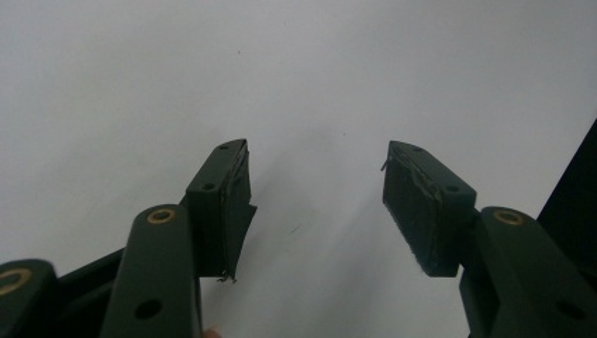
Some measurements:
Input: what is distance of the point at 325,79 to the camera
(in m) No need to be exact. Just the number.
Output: 0.15
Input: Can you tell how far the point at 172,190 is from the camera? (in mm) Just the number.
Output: 126
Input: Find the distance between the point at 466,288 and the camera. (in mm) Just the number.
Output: 73
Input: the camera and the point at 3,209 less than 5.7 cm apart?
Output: No
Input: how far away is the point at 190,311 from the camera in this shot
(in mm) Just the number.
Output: 48
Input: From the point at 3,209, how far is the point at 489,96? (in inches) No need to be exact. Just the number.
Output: 9
